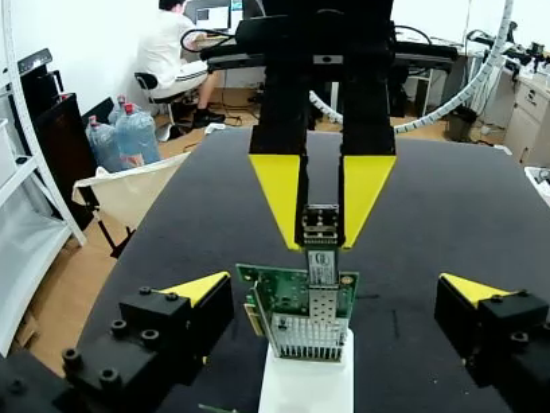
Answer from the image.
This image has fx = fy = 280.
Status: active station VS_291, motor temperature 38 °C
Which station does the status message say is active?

The active station is VS_291.

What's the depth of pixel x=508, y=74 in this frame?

About 133.5 centimeters.

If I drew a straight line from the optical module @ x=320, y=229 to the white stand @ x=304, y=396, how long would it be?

About 17.5 centimeters.

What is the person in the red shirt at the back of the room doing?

The person's shirt is white, not red, and they are sitting at a desk.

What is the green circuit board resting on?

It is resting on a white stand on the dark table.

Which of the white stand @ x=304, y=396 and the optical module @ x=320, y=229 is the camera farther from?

The white stand.

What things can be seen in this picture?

Gripper fingers, circuit board, metal module, white stand, dark table, water bottles, shelf, seated person, monitor, cables

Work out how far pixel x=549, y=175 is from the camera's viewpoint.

About 119.4 centimeters.

